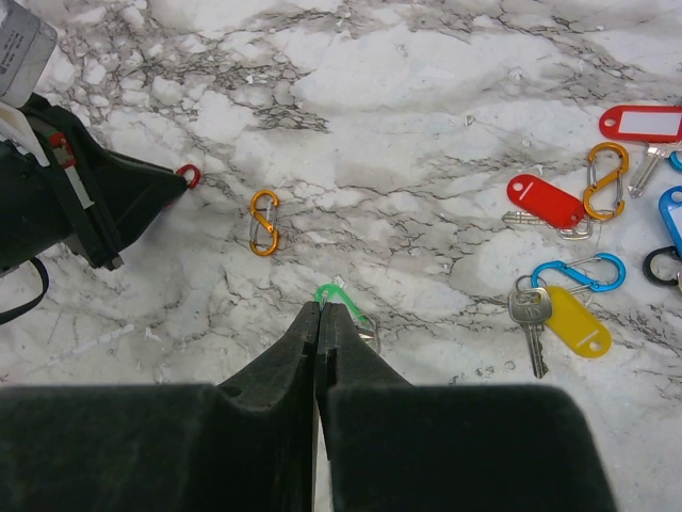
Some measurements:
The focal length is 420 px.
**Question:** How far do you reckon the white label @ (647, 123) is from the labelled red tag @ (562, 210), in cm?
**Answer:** The distance from the white label @ (647, 123) to the labelled red tag @ (562, 210) is 7.4cm.

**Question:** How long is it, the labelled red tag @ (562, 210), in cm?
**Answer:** Measured along its longest side, the labelled red tag @ (562, 210) is about 4.8cm.

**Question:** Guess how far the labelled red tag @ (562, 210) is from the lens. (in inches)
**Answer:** From where the picture was taken, the labelled red tag @ (562, 210) is about 10.1in away.

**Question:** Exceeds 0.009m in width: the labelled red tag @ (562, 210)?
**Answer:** Yes.

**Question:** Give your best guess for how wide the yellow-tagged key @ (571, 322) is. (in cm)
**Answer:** The physical width of the yellow-tagged key @ (571, 322) comes out to 2.2cm.

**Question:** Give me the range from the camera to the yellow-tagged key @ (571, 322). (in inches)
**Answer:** The range from the camera to the yellow-tagged key @ (571, 322) is 9.5in.

